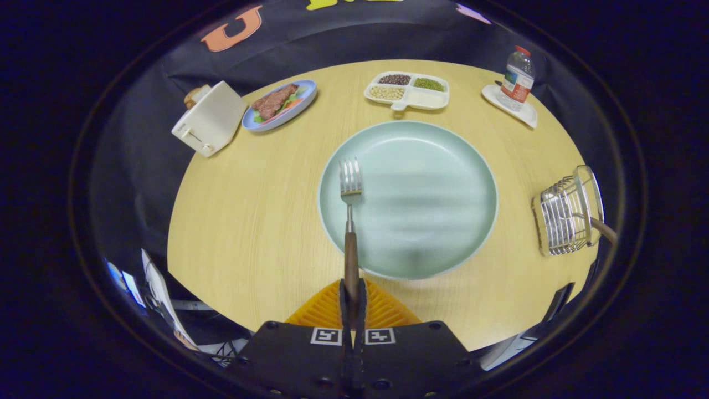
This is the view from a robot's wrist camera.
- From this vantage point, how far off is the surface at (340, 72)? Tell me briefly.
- The surface at (340, 72) is at a depth of 40 cm.
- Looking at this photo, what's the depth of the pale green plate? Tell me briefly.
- The pale green plate lies at roughly 18 cm from the camera.
